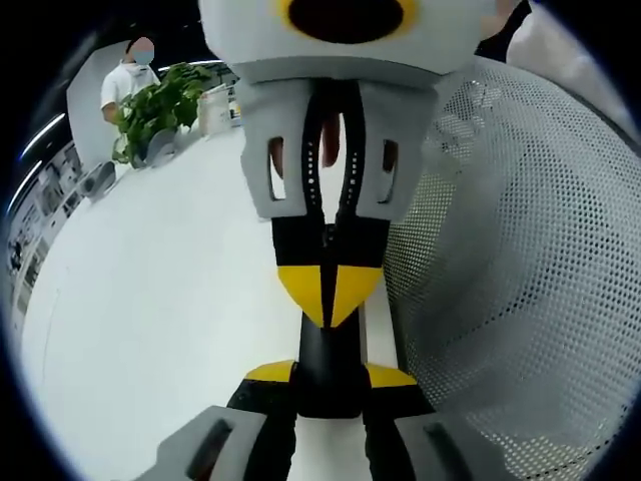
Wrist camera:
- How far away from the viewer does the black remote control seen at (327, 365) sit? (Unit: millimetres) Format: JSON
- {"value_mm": 113}
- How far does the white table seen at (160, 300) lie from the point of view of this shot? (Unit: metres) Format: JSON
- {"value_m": 0.147}
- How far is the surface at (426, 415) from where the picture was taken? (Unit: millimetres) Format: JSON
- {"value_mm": 50}
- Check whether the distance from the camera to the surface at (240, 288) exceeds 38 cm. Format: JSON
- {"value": false}
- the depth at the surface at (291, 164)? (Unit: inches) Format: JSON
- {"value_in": 3.1}
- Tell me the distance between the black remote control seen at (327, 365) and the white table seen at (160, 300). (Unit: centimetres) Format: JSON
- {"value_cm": 16.3}
